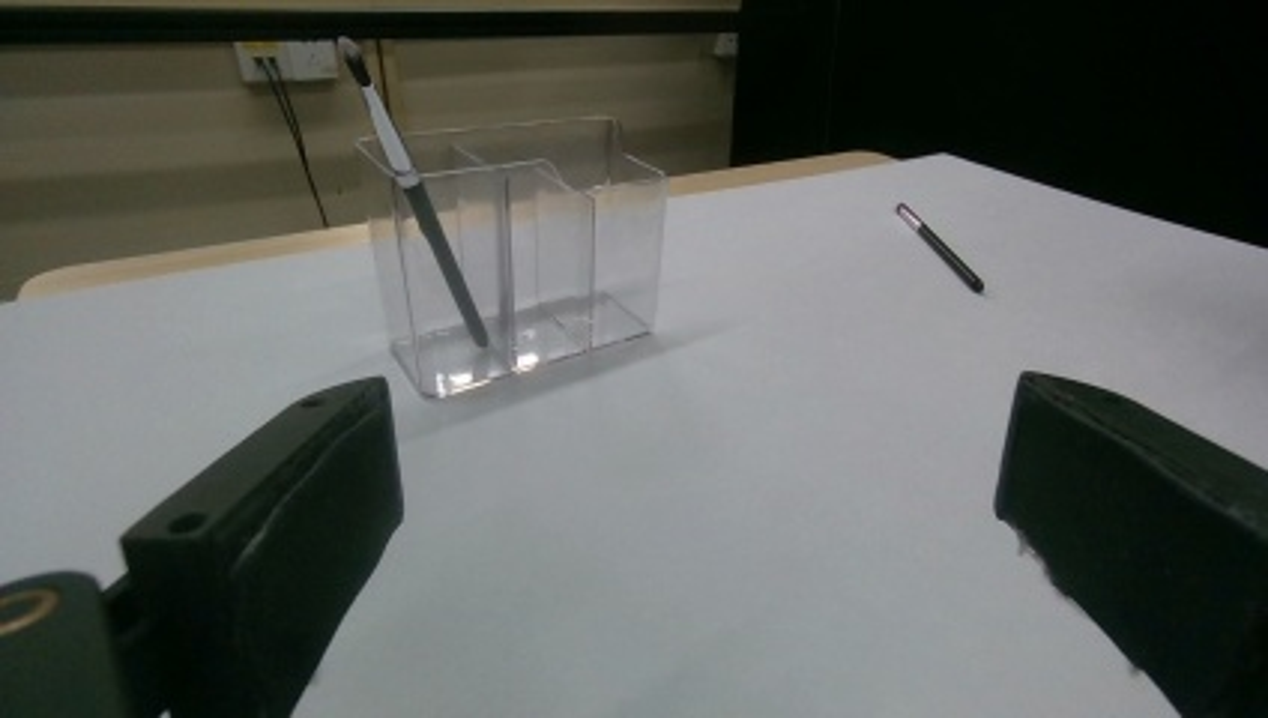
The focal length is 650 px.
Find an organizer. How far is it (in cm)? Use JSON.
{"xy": [548, 201], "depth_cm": 27.1}
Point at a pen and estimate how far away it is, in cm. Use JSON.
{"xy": [390, 139], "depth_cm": 22.7}
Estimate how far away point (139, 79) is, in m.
1.13
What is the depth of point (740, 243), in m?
0.46
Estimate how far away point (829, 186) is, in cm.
58.3
